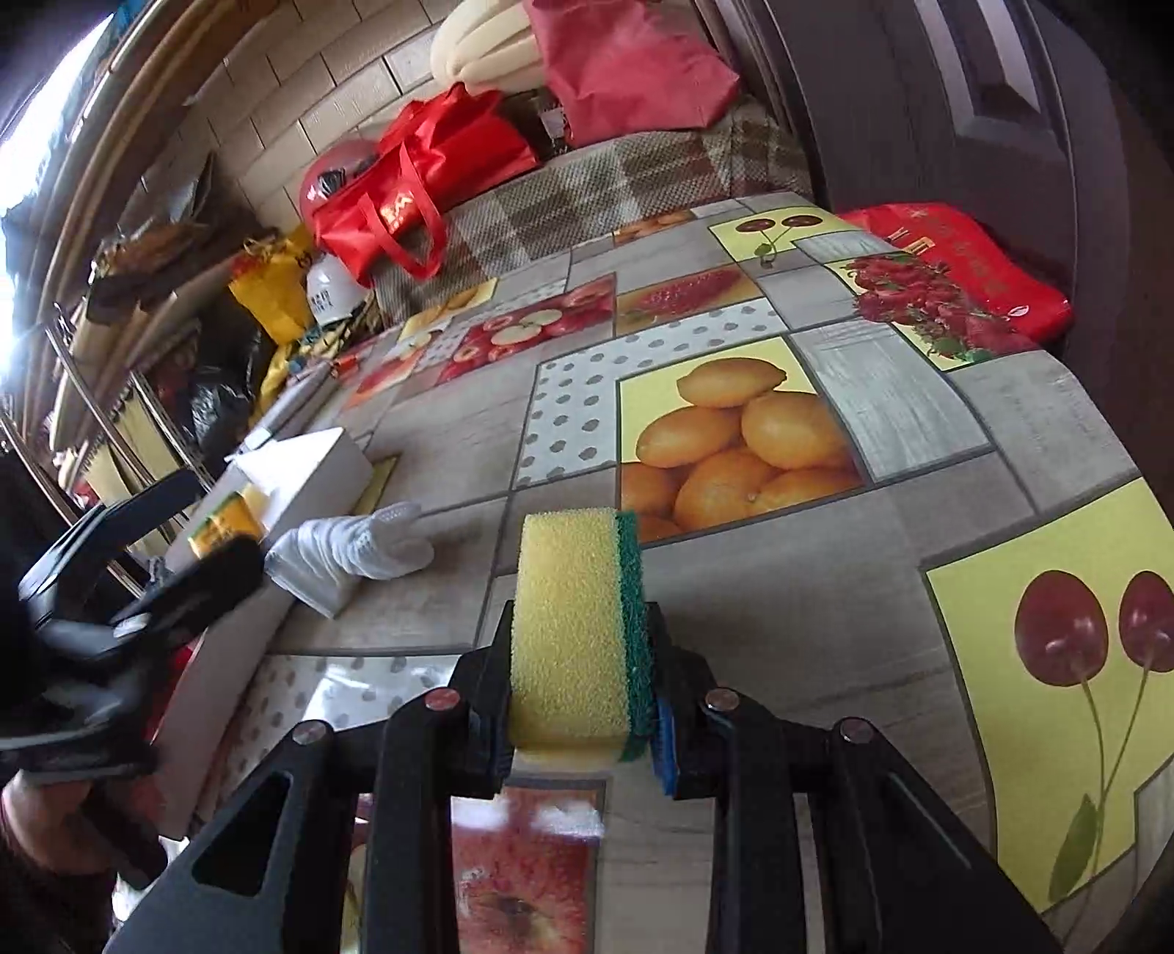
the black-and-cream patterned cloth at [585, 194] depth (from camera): 21.9 in.
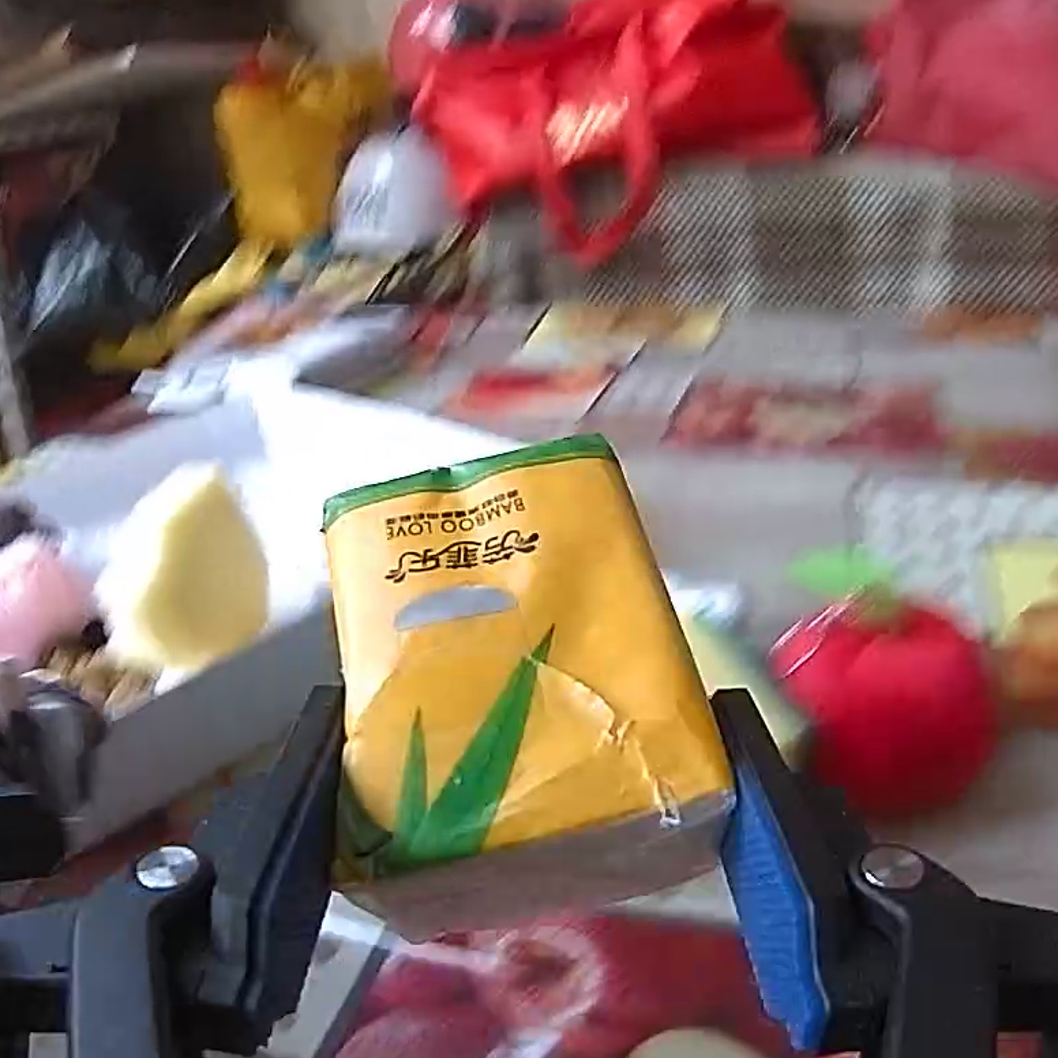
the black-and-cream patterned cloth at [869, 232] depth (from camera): 28.3 in.
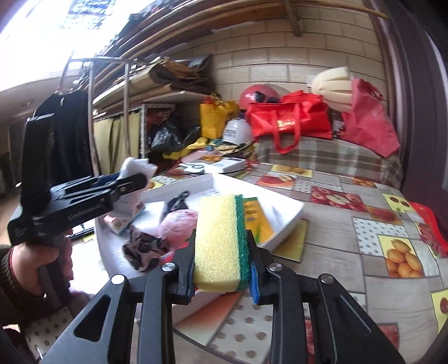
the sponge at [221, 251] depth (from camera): 3.5 in.
